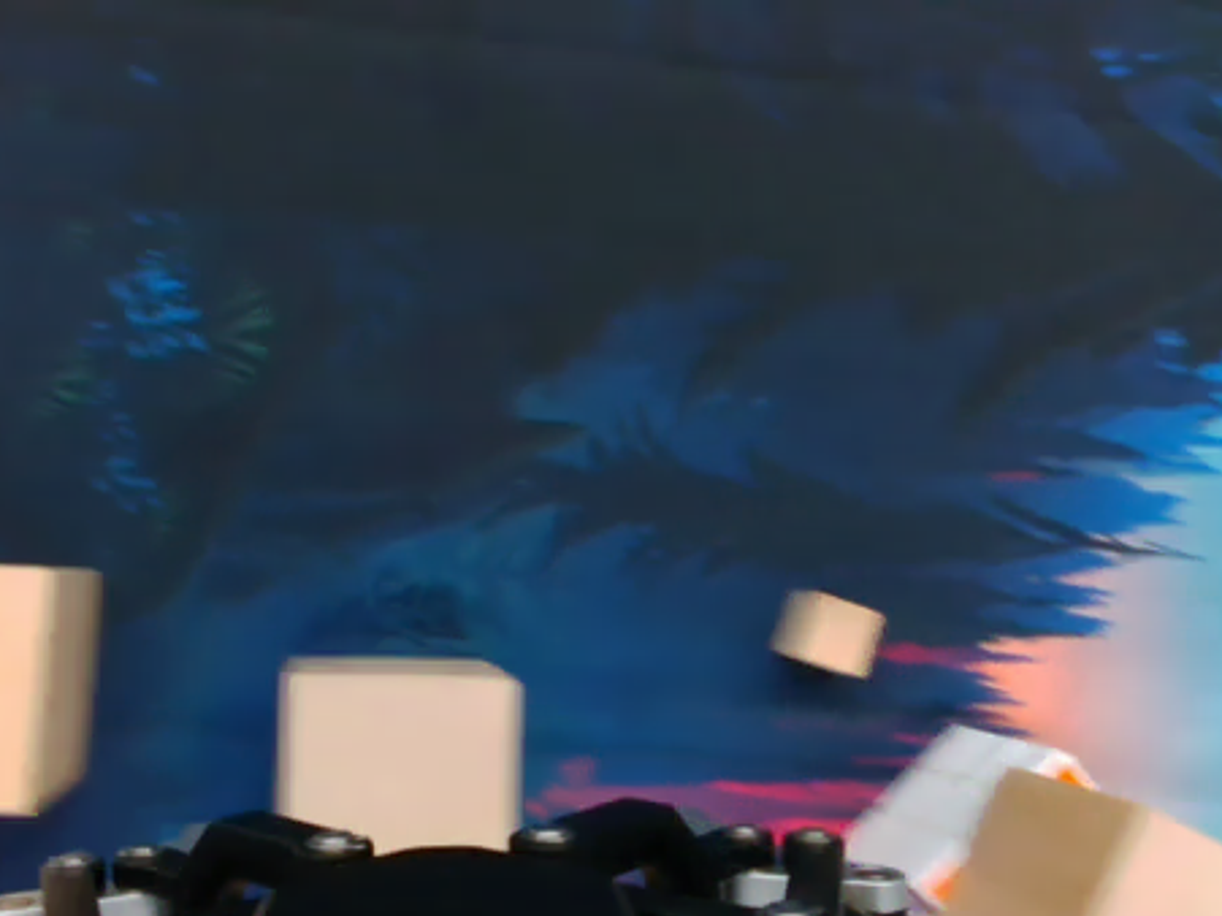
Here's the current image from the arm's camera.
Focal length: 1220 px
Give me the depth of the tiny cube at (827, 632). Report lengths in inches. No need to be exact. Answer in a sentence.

Measured from the camera, the tiny cube at (827, 632) is 14 inches away.

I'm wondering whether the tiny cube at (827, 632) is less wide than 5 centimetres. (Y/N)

Y

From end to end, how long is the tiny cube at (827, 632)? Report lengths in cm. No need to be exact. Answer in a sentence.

The actual length of the tiny cube at (827, 632) is close to 3 centimetres.

